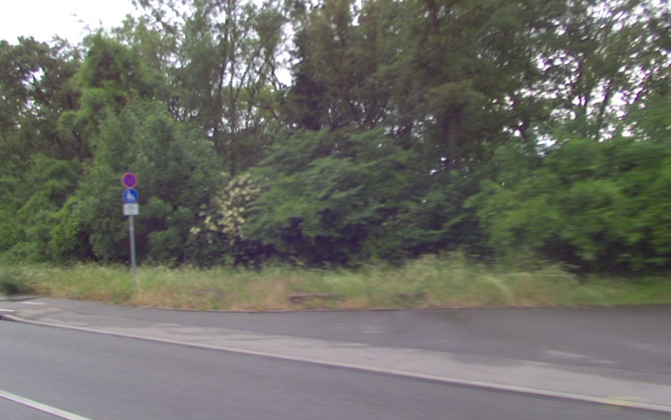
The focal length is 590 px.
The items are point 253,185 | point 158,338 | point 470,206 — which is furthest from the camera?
point 253,185

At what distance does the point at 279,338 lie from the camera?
9.60 meters

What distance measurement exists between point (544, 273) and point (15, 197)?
3435 cm

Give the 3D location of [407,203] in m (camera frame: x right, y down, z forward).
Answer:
(2.31, -0.20, 19.66)

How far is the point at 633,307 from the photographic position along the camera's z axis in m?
13.1

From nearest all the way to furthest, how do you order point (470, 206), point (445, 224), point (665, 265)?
point (665, 265) → point (470, 206) → point (445, 224)

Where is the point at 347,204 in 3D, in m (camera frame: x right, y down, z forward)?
(0.35, -0.17, 19.06)

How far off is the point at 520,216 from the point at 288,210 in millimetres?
7337

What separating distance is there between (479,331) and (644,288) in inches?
248

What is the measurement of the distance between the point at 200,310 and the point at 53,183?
21.6 m

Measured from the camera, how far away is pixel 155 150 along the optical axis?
22.0 m

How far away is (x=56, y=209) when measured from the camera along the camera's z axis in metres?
29.6

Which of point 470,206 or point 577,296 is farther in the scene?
point 470,206

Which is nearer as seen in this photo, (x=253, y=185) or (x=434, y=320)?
(x=434, y=320)

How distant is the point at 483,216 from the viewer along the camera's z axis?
16486 mm

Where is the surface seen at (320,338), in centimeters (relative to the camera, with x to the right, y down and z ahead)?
(-26, 206, 965)

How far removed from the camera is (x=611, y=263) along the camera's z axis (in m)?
15.6

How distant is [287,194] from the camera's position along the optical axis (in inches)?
798

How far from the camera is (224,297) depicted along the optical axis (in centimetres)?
1450

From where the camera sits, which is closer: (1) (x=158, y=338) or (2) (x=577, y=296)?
(1) (x=158, y=338)

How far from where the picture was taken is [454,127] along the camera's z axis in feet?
67.8

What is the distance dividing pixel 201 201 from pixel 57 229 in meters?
8.34

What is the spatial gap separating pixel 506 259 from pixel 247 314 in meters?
7.55
